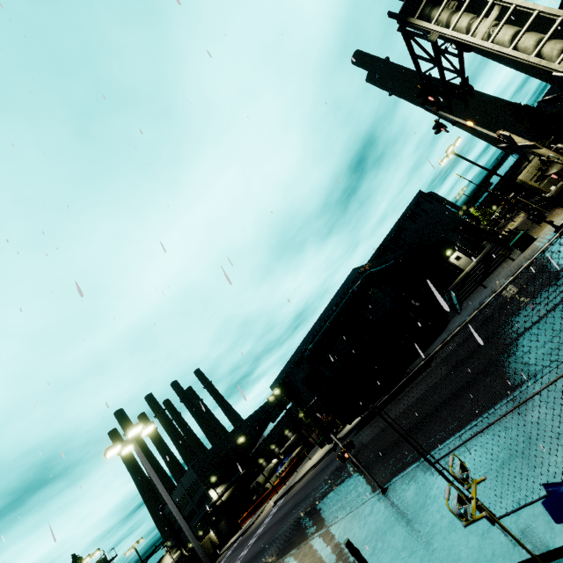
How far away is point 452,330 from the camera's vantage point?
23.9 m

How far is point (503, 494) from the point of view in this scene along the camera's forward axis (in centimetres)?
614

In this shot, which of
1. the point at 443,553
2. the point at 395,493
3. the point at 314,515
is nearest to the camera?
the point at 443,553

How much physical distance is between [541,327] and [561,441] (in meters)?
7.09

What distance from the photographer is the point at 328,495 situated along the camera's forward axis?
19250 mm

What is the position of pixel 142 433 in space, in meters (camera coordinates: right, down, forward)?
(-7.47, 8.13, 15.09)

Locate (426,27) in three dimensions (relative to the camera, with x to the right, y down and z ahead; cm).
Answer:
(356, -624, 692)

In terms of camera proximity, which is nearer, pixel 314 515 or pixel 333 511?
pixel 333 511

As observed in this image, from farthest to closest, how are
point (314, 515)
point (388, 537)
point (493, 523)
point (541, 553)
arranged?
point (314, 515) → point (388, 537) → point (493, 523) → point (541, 553)

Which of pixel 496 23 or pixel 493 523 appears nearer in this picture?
pixel 493 523

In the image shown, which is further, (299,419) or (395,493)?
(299,419)

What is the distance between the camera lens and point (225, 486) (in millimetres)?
58375

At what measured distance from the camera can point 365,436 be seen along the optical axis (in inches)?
911

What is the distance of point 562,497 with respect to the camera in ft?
15.4

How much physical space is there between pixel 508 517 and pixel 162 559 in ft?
364

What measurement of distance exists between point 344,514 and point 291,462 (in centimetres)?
4121

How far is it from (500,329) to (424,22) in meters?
14.5

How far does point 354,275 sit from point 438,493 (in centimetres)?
2409

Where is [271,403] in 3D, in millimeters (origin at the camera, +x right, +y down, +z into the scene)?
(-2866, 34517, 79750)

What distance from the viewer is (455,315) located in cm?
2802

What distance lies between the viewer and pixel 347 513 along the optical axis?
12.9 metres

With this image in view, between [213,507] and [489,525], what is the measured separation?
212 feet

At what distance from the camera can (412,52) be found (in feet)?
28.0
